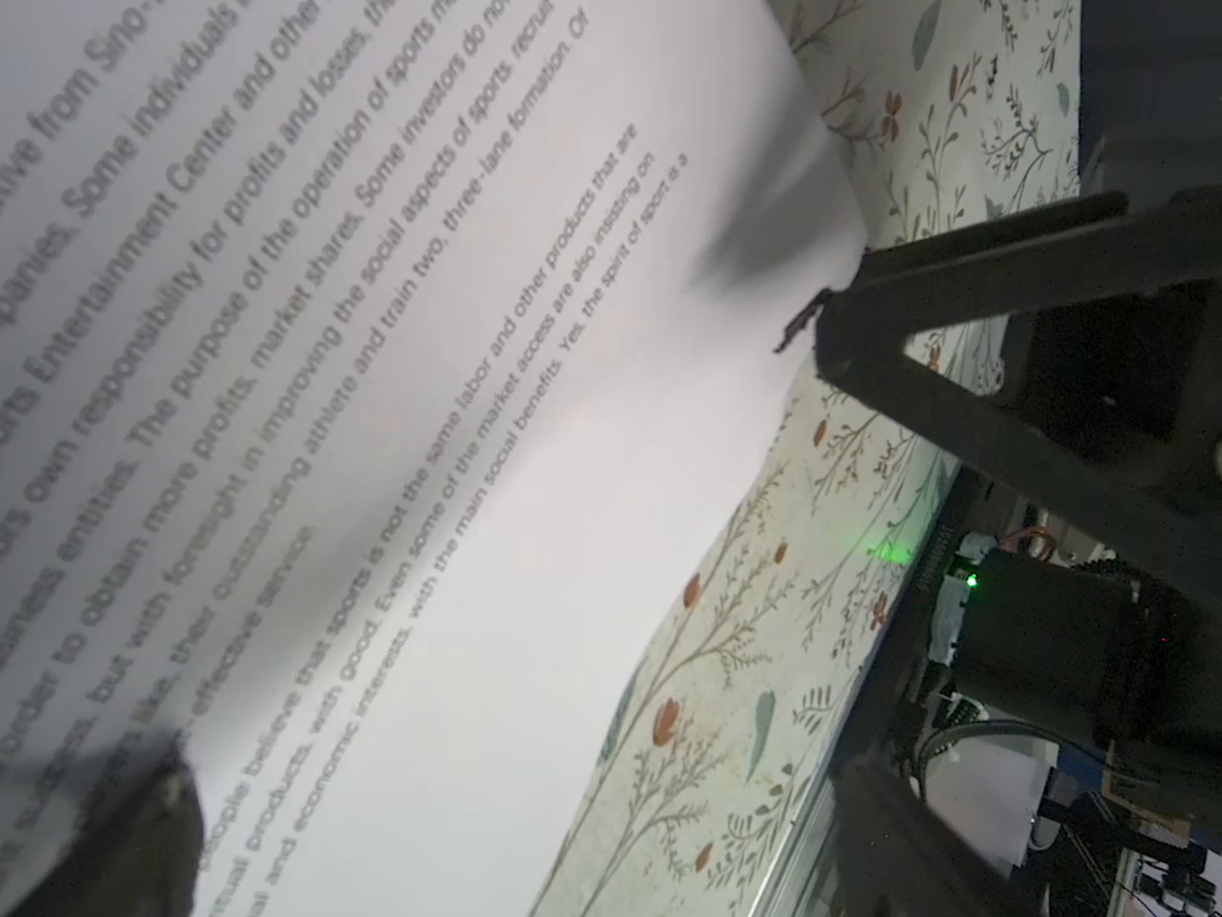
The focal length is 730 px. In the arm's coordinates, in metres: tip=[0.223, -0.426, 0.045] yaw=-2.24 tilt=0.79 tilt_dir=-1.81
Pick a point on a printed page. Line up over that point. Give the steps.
Printed page: at (166, 207)
Spot straight below the gripper: (382, 708)
Gap right in the image: about -0.028 m
Gap up in the image: about 0.071 m
Image right, in the arm's axes = (cos(yaw), sin(yaw)) = (cos(-2.24), sin(-2.24)) = (-0.620, -0.784)
Image up, in the arm's axes = (-sin(yaw), cos(yaw)) = (0.784, -0.620)
Move = gap right * image right + gap up * image up = -0.028 * (-0.620, -0.784) + 0.071 * (0.784, -0.620) = (0.073, -0.022) m
Goal = tip + move = (0.223, -0.426) + (0.073, -0.022) = (0.296, -0.448) m
Length of the move = sqrt(0.073^2 + (-0.022)^2) = 0.076 m
Lined up before the move (within 0.02 m)? 0.076 >= 0.02, so no
